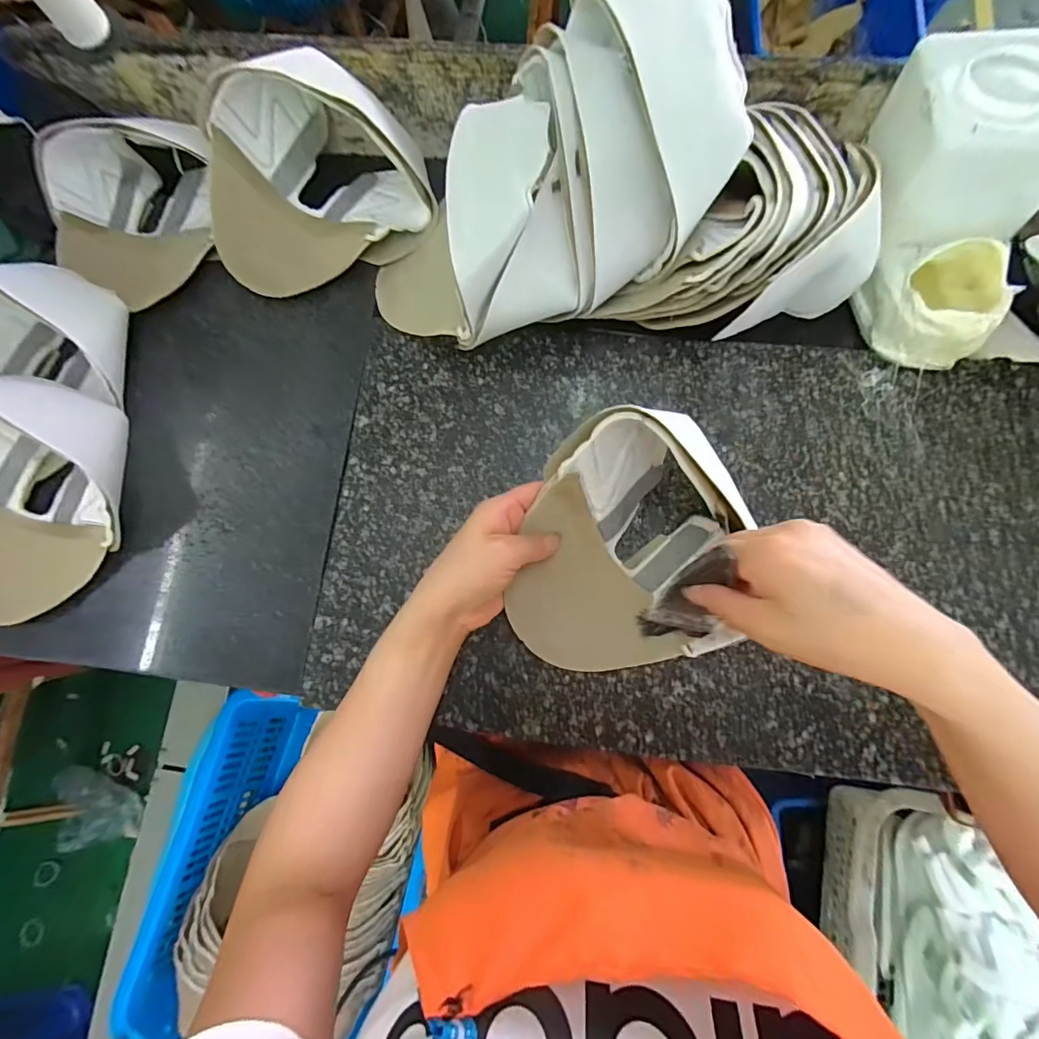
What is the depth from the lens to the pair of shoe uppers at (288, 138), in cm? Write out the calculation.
Opposite edges: (302, 46), (302, 294)
Actual span across the view ≈ 21.4 cm
Apparent span = 294 − 46 = 248 px
Focal length ≈ 470 px
Depth = focal length × actual span / apparent span = 470 × 21.4 / 248 = 40.6 cm
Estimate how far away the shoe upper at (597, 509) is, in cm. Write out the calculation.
Opposite edges: (629, 405), (629, 668)
Actual span across the view ≈ 19.4 cm
Apparent span = 668 − 405 = 263 px
Depth = focal length × actual span / apparent span = 470 × 19.4 / 263 = 34.7 cm
